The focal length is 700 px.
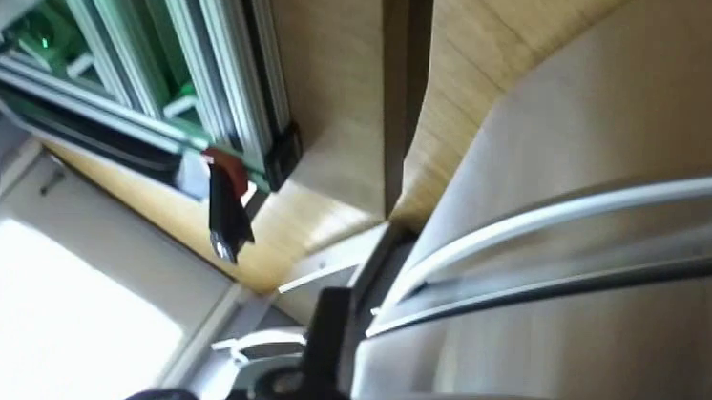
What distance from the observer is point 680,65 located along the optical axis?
85.0cm

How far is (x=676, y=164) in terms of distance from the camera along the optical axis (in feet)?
2.31

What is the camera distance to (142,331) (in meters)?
2.98

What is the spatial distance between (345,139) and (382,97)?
0.06m

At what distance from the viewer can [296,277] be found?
2.86 metres

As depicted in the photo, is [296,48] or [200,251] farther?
[200,251]

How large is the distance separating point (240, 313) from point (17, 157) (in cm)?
110.8

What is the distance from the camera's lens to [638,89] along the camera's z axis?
89.0 centimetres

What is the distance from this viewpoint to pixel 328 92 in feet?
1.39

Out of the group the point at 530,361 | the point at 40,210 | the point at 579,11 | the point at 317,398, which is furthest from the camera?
the point at 40,210

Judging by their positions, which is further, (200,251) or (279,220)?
(200,251)

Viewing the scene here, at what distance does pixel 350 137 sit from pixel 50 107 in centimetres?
25.2

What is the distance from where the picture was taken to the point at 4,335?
109.17 inches

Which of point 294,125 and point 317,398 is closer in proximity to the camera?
point 317,398

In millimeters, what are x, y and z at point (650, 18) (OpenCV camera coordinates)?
(431, -265, 1009)

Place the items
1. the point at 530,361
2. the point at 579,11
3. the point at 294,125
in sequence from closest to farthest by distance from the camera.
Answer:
the point at 294,125 < the point at 530,361 < the point at 579,11

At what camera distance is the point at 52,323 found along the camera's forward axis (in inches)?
112.32

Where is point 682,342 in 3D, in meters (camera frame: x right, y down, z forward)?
(0.262, 0.114, 0.539)

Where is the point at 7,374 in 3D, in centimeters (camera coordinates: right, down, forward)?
(-132.3, 66.9, 274.3)

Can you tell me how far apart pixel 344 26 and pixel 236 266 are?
2.83m

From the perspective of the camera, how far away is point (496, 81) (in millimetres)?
1428

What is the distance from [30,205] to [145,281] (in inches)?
21.26

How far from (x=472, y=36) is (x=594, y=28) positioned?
25.9 centimetres
